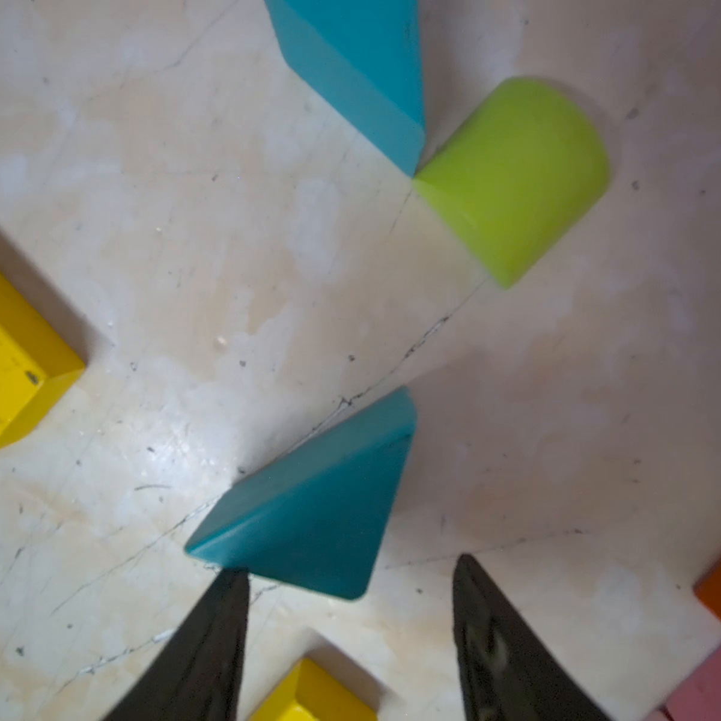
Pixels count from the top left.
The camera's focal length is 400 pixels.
Operator: From the fingertips, how would one move along the gripper's axes to arrive at the teal triangle at column 298, row 521? (in inches) Just the number. Positive means right and up and forward.
Robot: (-0.4, 0.8, 0.0)
Operator: Before grasping the lime-green block, should you move the gripper right? Write 1 for yes and 0 for no.
Robot: 1
Operator: Relative to the claw's center line in the wrist camera, how far up or down is the lime-green block? (in inches) Just the number. Use signs: + is up.
Robot: 3.2
Operator: From this vantage point, how far off is the lime-green block? (in inches) Just the number.
Robot: 3.4
